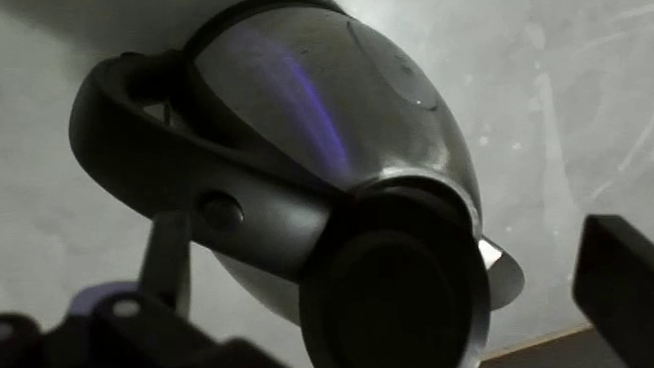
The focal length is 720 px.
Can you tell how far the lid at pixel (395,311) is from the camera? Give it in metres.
Close to 0.268 m.
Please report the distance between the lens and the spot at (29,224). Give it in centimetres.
Close to 48.7 cm.
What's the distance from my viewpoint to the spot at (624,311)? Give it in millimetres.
Estimated at 148 mm.
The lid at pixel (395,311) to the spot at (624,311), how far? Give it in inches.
About 5.0 in.
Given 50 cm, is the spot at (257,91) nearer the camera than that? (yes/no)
yes
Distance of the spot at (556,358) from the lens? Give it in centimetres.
Depth: 65.8 cm.
